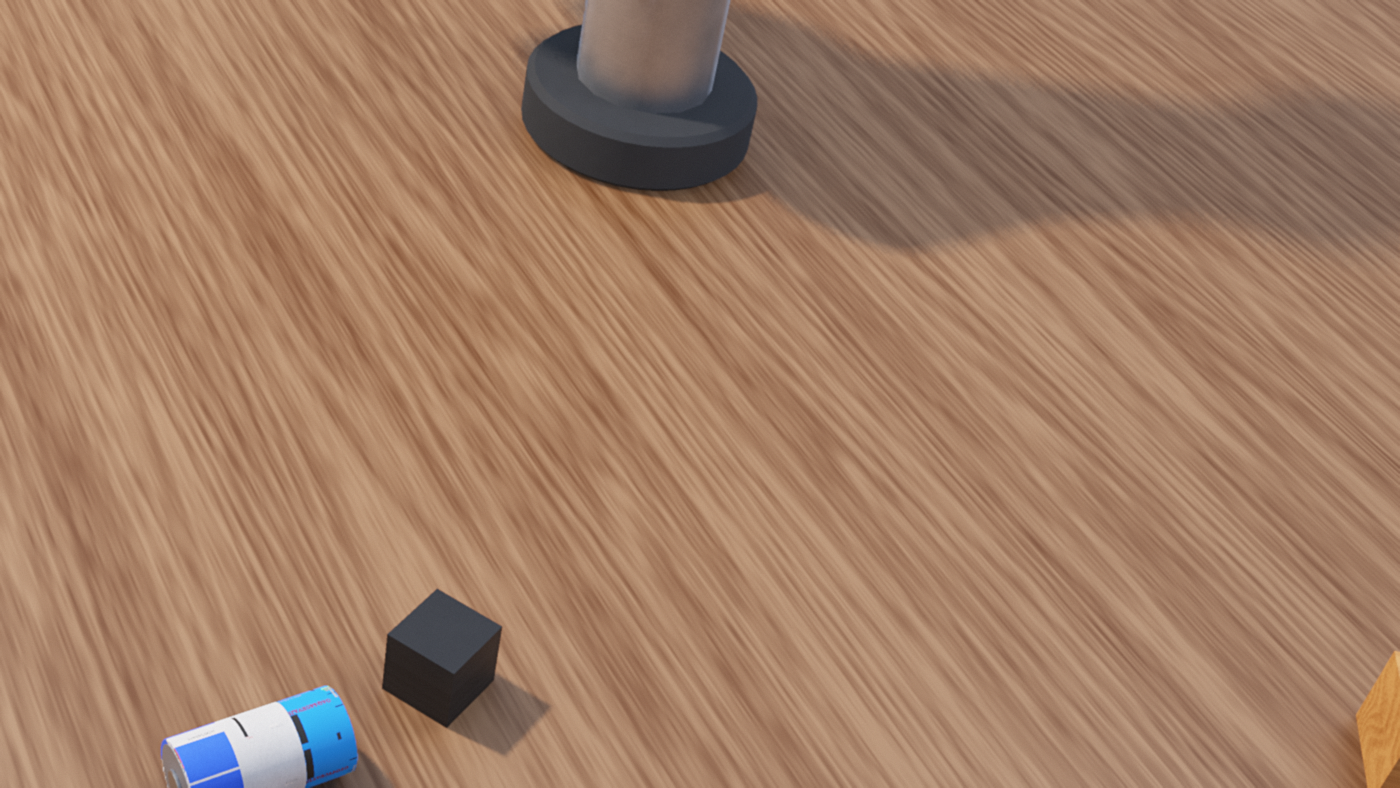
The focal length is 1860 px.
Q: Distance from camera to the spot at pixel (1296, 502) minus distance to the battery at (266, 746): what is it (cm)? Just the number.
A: 25.7
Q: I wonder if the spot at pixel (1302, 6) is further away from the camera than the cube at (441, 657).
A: Yes.
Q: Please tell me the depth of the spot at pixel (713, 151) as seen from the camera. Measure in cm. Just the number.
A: 101.8
